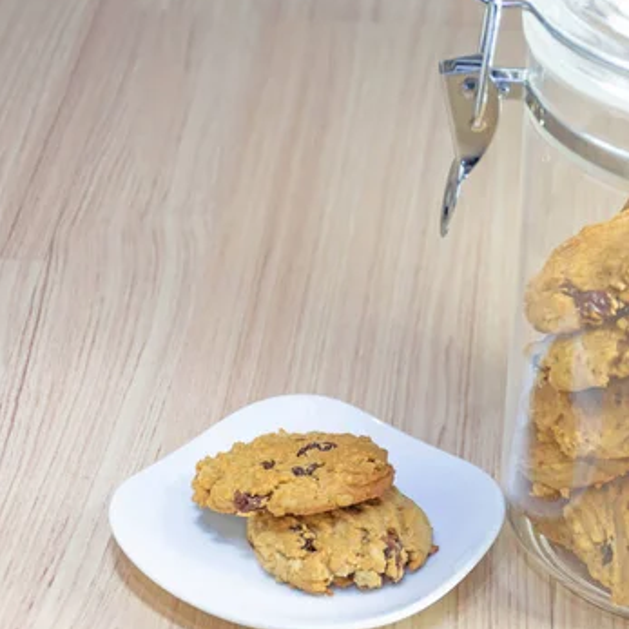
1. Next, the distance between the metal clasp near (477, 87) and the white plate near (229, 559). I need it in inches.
6.7 inches or so.
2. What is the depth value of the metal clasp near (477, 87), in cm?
Roughly 78.8 centimetres from the viewpoint.
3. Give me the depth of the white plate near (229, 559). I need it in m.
The camera is 0.806 metres from the white plate near (229, 559).
